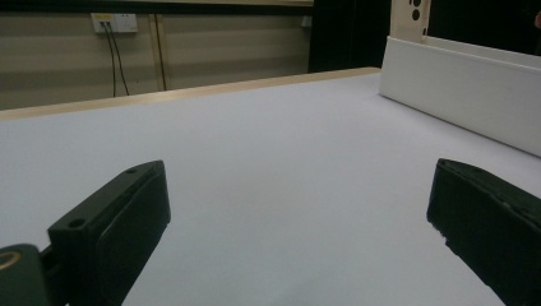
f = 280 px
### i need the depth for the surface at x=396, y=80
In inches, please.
About 17 inches

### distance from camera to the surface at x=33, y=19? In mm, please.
About 1043 millimetres

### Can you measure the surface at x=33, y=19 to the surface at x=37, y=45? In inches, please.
About 4 inches

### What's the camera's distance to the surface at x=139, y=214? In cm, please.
About 7 centimetres

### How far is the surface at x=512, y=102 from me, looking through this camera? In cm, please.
About 33 centimetres

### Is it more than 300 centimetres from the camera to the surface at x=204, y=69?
No

